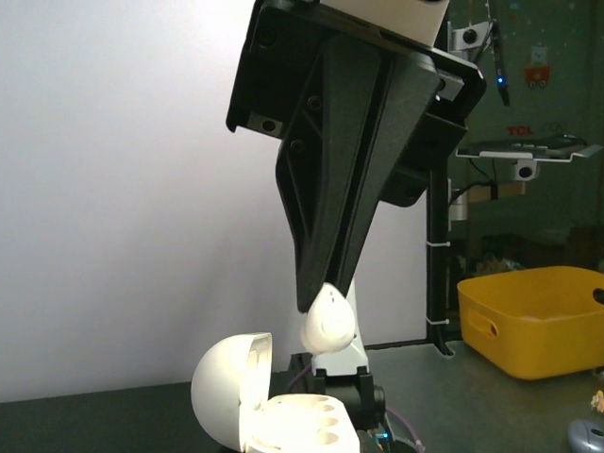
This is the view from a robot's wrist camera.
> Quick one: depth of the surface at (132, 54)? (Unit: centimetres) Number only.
67.5
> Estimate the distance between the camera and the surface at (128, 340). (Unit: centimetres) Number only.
75.7
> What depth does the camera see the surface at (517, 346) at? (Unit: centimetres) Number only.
66.7
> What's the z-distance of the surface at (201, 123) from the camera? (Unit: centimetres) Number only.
70.7
